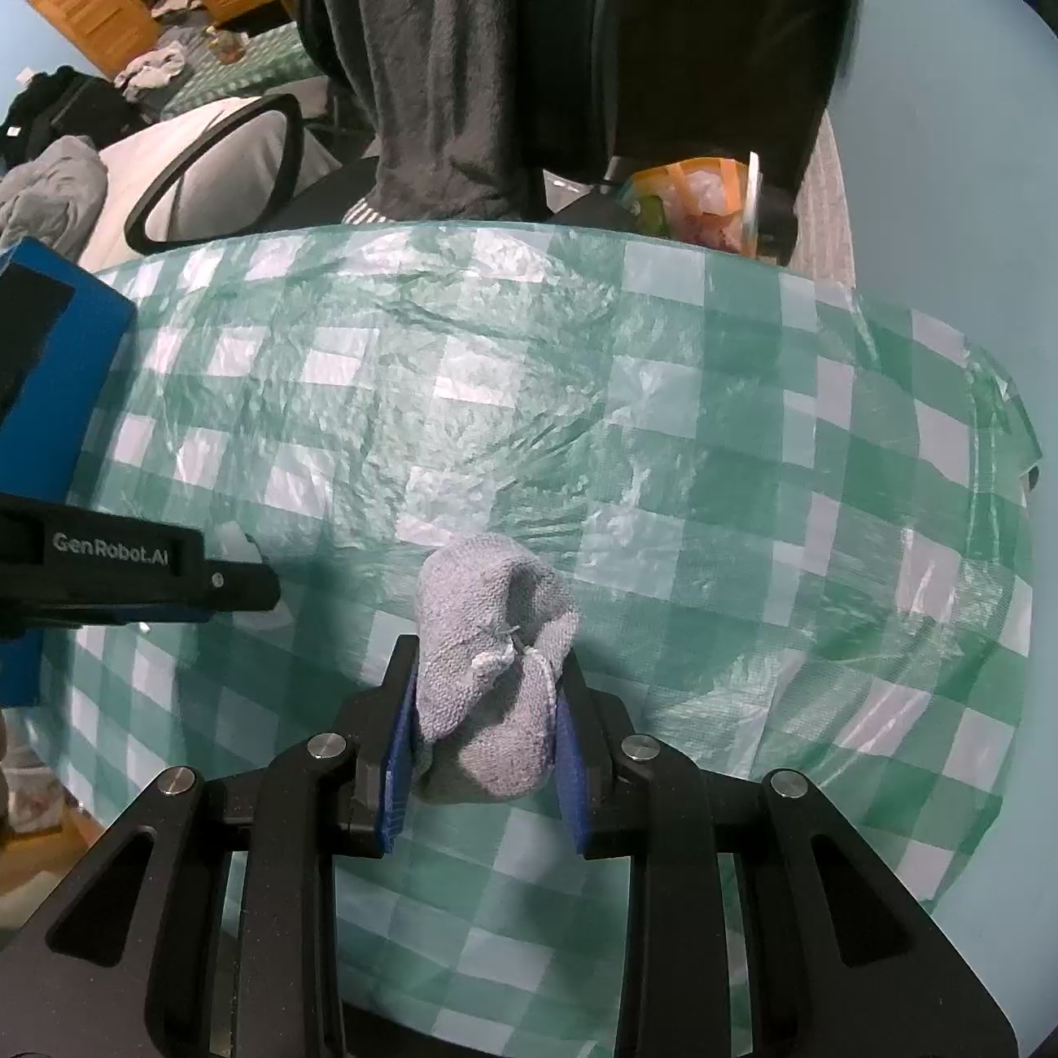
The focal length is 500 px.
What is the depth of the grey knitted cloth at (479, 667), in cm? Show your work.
Real size ≈ 3.1 cm
Endpoints: (418, 667), (561, 668)
Apparent size = √((561 - 418)² + (668 - 667)²) = 143 px
Depth = focal length × real size / apparent size = 500 × 3.1 / 143 = 10.8 cm
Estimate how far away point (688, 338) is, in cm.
17.9
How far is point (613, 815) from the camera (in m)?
0.066
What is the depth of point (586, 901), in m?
0.149
